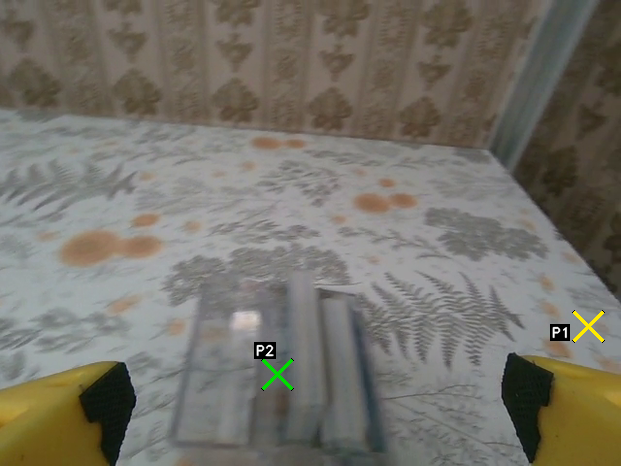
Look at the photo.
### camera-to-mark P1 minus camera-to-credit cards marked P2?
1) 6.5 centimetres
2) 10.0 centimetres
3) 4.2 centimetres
1

